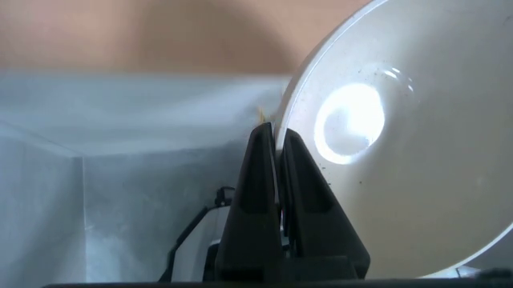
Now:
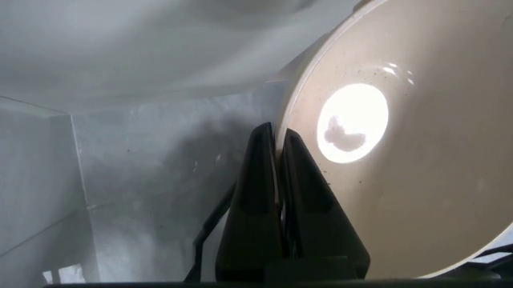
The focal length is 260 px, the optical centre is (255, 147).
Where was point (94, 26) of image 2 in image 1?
[142, 122]
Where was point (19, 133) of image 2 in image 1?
[63, 167]
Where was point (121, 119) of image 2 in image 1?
[120, 161]
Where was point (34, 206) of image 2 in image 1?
[63, 217]
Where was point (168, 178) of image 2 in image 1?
[151, 207]
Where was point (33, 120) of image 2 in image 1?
[69, 159]
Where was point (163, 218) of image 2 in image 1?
[143, 239]
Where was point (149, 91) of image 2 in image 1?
[149, 144]
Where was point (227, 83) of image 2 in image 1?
[200, 141]
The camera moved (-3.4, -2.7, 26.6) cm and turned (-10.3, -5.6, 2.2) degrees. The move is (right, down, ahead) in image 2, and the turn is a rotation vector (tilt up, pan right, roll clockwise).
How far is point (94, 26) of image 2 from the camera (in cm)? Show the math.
In image 1: (142, 122)
Lens distortion: small
Corrected for the turn = (142, 122) rotated by (10.3, 5.6, -2.2) degrees = (166, 79)
Disparity in x = 166 - 94 = 72 px
Pixels from centre = 166 - 255 = -89 px
Depth = (focal length * move right - pixels from centre * move ahead) / disparity = (260 * (-3.4) - (-89) * 26.6) / 72 = (-884 - (-2367.4)) / 72 = 1483.4 / 72 = 20.6 cm
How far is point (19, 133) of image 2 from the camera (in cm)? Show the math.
In image 1: (63, 167)
Lens distortion: small
Corrected for the turn = (63, 167) rotated by (10.3, 5.6, -2.2) degrees = (100, 127)
Disparity in x = 100 - 19 = 81 px
Pixels from centre = 100 - 255 = -155 px
Depth = (focal length * move right - pixels from centre * move ahead) / disparity = (260 * (-3.4) - (-155) * 26.6) / 81 = (-884 - (-4123)) / 81 = 3239 / 81 = 40.0 cm
